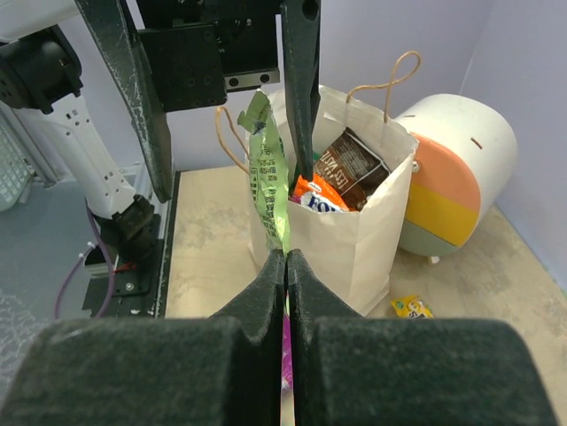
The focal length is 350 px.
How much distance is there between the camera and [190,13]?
0.617 ft

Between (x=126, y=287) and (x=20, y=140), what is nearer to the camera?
(x=126, y=287)

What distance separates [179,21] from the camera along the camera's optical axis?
0.620 ft

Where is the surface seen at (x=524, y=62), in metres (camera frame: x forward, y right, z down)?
(0.664, 0.454, -0.299)

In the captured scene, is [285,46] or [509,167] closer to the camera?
[285,46]

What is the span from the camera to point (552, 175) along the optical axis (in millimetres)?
630

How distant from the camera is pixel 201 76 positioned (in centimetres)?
20.6

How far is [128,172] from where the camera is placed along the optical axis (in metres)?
0.88

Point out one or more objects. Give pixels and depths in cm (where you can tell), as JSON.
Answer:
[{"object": "white-and-orange cylinder", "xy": [453, 169], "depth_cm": 49.9}, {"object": "orange-red packet", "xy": [309, 187]}, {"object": "dark brown packet", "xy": [350, 164], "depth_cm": 54.1}]

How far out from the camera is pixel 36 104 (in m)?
0.42

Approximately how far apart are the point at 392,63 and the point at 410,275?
47.8cm

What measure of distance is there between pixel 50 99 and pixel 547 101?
31.32 inches

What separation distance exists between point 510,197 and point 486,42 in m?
0.34

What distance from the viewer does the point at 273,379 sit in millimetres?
59

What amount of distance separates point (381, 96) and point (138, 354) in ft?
2.95

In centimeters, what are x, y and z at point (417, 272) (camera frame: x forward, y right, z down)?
(65.2, 24.1, 10.4)

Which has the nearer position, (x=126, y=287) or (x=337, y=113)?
(x=337, y=113)

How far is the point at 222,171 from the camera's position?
2.860 feet
